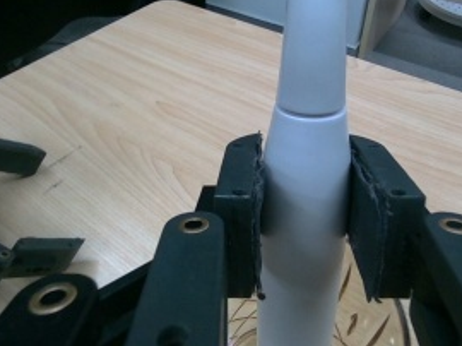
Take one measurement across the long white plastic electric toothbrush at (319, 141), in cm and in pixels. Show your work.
True size ≈ 1.9 cm
Edges: (268, 140), (348, 143)
Size in pixels = √((348 - 268)² + (143 - 140)²) = 80 px
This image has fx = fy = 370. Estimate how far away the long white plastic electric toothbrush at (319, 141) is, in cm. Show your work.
Depth = focal length × true size / size in pixels = 370 × 1.9 / 80 = 8.8 cm
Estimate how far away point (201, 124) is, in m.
0.337
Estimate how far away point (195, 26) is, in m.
0.467
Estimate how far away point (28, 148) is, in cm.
28.0
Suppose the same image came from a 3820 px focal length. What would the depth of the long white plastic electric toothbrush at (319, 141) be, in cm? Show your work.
Depth = focal length × true size / size in pixels = 3820 × 1.9 / 80 = 90.7 cm
